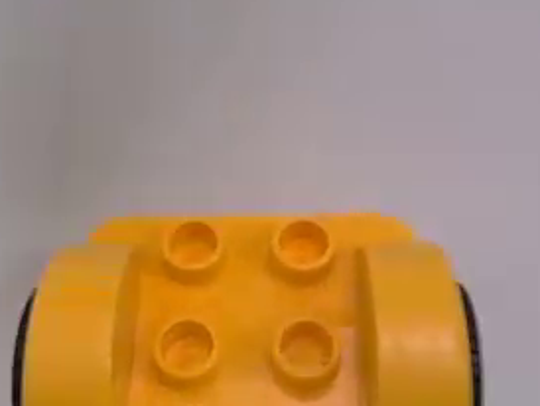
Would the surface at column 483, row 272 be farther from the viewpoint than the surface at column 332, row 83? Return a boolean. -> False
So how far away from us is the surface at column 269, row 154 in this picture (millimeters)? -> 150 mm.
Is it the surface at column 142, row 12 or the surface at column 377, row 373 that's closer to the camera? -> The surface at column 377, row 373.
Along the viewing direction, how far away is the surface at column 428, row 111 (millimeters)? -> 156 mm.
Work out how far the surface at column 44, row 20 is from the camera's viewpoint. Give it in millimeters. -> 171 mm.
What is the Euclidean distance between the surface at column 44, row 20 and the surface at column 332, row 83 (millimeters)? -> 67 mm.
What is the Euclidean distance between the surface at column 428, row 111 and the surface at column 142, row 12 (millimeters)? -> 67 mm.
